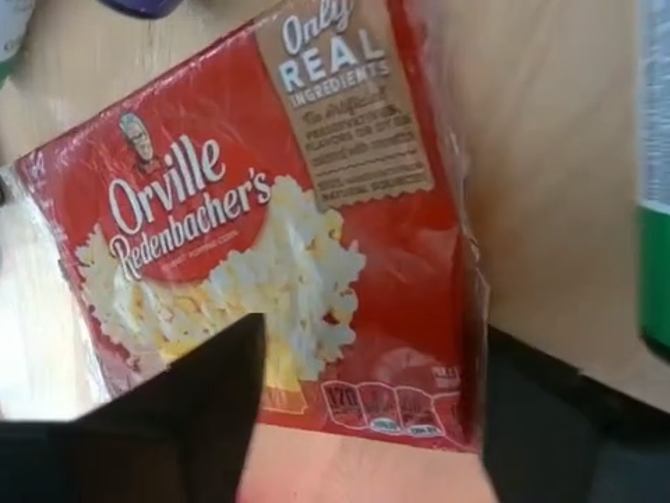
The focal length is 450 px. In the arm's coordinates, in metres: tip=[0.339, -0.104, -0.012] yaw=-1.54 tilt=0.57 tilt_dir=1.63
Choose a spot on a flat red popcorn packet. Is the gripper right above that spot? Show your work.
Flat red popcorn packet: pixel (270, 239)
Going straight down, the gripper lands at: (357, 334)
Error right in the picture: about -0.024 m
Error up in the picture: about 0.021 m
Picture right, in the arm's axes = (cos(yaw), sin(yaw)) = (cos(-1.54), sin(-1.54)) = (0.031, -1.000)
Picture up, in the arm's axes = (-sin(yaw), cos(yaw)) = (1.000, 0.031)
Move = error right * picture right + error up * picture up = -0.024 * (0.031, -1.000) + 0.021 * (1.000, 0.031) = (0.020, 0.025) m
New position = tip + move = (0.339, -0.104) + (0.020, 0.025) = (0.359, -0.079) m
Distance to move = sqrt(0.020^2 + 0.025^2) = 0.032 m
Lined up (within 0.02 m)? 0.032 >= 0.02, so no
